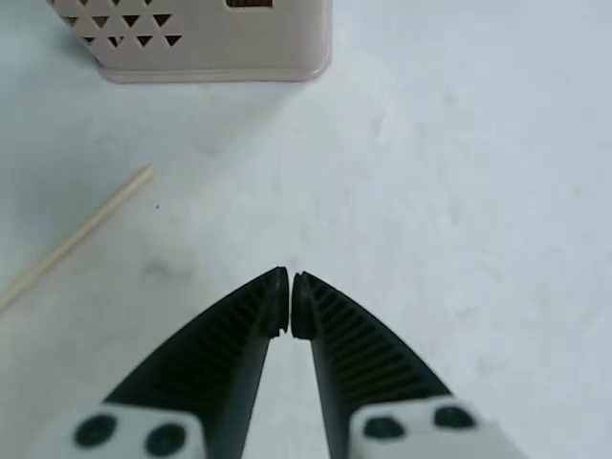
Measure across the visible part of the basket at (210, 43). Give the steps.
True span: about 13.6 cm
Edges: (81, 41), (331, 41)
Span in the image = 331 - 81 = 250 px
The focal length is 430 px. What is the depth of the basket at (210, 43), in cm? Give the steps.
Depth = focal length * true span / span in the image = 430 * 13.6 / 250 = 23.4 cm
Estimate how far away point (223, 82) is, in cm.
26.1
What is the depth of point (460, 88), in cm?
25.2
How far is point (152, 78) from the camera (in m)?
0.259
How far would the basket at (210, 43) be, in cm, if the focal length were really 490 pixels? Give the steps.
Depth = focal length * true span / span in the image = 490 * 13.6 / 250 = 26.7 cm
